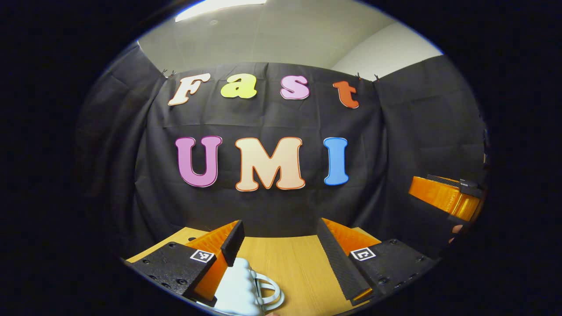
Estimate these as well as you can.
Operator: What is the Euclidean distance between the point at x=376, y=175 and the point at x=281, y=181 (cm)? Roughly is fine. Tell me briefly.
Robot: The distance from the point at x=376, y=175 to the point at x=281, y=181 is 62 centimeters.
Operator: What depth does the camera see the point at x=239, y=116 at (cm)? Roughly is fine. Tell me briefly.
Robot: The distance from the camera to the point at x=239, y=116 is 73 centimeters.
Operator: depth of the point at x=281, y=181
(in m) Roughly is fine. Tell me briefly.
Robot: Measured from the camera, the point at x=281, y=181 is 0.71 meters away.
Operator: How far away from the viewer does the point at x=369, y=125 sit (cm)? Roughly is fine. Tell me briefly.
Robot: The point at x=369, y=125 appears at a camera distance of 80 centimeters.
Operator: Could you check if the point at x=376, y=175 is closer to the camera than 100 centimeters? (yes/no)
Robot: yes
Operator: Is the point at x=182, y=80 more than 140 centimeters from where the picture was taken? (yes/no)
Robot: no
